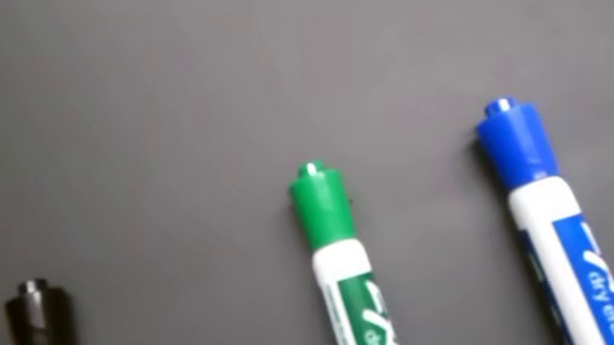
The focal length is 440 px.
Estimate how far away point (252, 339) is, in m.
0.158
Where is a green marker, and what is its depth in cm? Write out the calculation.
Location: (367, 341)
Edges: (325, 300), (374, 283)
Apparent span = √((374 − 325)² + (300 − 283)²) = 52 px
True span ≈ 1.5 cm
Distance from the camera = focal length × true span ÷ apparent span = 440 × 1.5 ÷ 52 = 12.7 cm
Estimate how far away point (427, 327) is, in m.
0.143
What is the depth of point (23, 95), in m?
0.205
